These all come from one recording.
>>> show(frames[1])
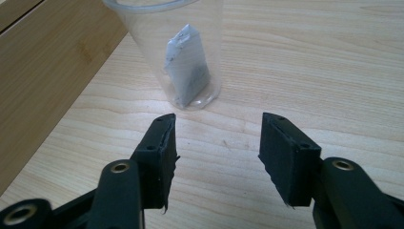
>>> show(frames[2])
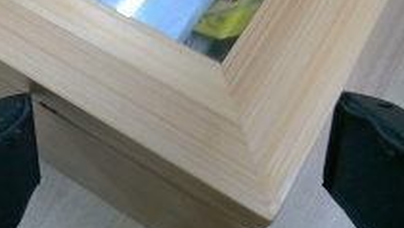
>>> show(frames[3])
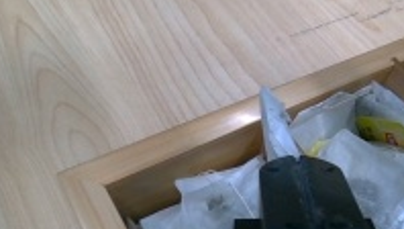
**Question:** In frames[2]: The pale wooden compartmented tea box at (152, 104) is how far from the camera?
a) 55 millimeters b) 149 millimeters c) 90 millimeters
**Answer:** c)

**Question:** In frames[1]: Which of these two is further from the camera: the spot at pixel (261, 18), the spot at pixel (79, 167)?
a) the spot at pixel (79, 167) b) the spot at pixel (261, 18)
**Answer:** b)

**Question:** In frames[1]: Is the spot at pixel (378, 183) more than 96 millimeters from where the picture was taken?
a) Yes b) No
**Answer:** a)

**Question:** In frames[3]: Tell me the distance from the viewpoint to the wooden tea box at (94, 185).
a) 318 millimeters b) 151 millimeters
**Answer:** b)

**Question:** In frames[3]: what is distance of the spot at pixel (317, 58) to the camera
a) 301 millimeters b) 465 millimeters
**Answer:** a)

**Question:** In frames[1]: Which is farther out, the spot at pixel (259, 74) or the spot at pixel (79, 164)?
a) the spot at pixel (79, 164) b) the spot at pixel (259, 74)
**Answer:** b)

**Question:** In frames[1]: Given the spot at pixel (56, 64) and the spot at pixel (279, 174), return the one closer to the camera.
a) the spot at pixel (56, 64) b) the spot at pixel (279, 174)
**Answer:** b)

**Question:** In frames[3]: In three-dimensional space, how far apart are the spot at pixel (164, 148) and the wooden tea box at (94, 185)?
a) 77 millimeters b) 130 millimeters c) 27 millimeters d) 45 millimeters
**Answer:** c)

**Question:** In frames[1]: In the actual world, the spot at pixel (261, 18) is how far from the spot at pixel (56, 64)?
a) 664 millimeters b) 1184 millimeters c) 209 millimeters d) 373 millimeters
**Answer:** c)

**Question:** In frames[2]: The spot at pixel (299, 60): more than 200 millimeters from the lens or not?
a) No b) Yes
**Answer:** a)

